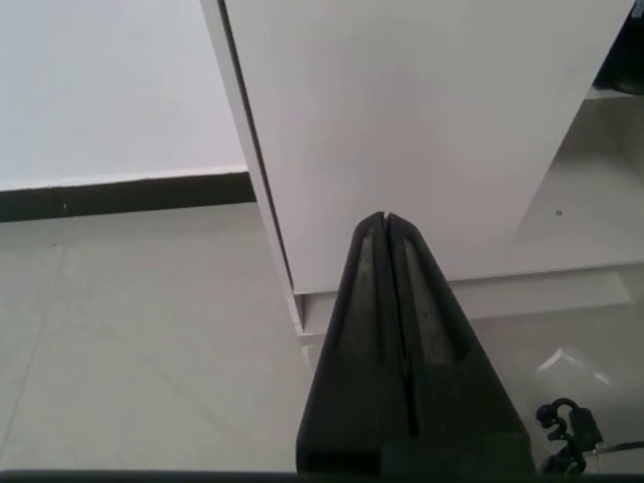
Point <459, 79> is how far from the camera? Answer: That's 25.4 cm.
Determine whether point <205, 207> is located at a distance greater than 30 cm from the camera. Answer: Yes
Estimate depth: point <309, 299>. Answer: It's about 55.3 cm away.
